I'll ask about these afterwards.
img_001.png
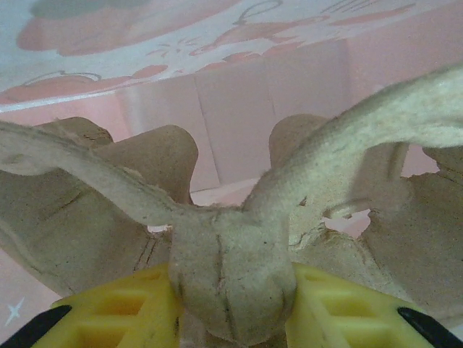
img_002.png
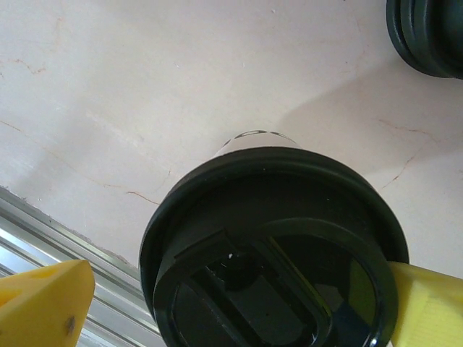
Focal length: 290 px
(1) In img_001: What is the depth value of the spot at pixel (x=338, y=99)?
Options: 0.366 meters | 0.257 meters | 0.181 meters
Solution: 0.257 meters
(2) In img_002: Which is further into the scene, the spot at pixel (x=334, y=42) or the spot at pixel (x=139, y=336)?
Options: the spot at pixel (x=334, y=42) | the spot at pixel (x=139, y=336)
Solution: the spot at pixel (x=139, y=336)
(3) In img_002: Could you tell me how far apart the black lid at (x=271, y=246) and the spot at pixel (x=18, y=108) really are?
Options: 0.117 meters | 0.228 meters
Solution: 0.228 meters
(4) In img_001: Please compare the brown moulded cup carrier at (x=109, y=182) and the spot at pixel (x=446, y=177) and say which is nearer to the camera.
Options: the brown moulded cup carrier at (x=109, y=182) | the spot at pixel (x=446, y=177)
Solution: the brown moulded cup carrier at (x=109, y=182)
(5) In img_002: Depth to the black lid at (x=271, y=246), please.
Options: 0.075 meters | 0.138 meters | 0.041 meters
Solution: 0.075 meters
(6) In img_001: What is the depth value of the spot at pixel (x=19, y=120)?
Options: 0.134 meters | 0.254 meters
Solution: 0.254 meters
